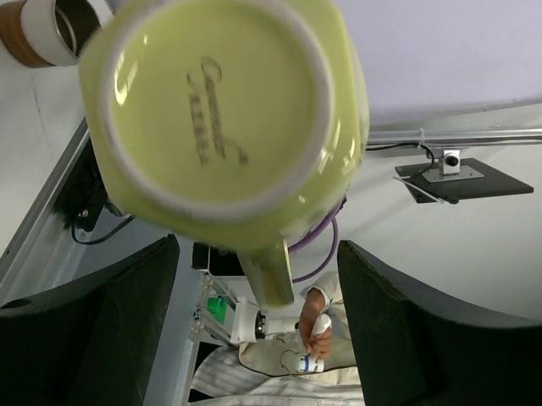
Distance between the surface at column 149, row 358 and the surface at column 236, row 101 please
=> 9.5 cm.
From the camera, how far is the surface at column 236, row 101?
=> 7.2 cm.
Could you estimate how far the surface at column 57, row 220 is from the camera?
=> 42.8 cm.
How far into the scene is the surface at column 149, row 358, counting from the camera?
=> 11.6 cm.
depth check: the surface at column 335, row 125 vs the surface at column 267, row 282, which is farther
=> The surface at column 267, row 282.
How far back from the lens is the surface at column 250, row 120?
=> 7.2 cm.
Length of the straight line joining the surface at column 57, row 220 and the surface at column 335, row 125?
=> 46.3 cm.
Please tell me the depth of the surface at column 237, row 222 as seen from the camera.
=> 7.2 cm.
